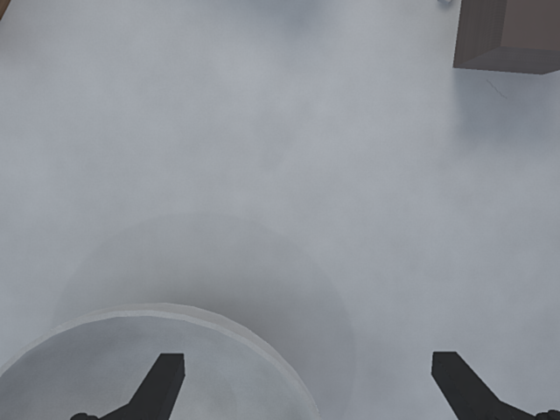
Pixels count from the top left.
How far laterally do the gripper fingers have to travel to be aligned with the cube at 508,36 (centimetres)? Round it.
10 centimetres to the right
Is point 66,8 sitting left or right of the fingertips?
Left
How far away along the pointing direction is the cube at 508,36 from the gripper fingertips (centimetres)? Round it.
7 centimetres
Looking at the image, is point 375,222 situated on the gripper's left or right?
Right
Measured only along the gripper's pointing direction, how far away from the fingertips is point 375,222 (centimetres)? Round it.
12 centimetres
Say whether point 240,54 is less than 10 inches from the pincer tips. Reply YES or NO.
YES
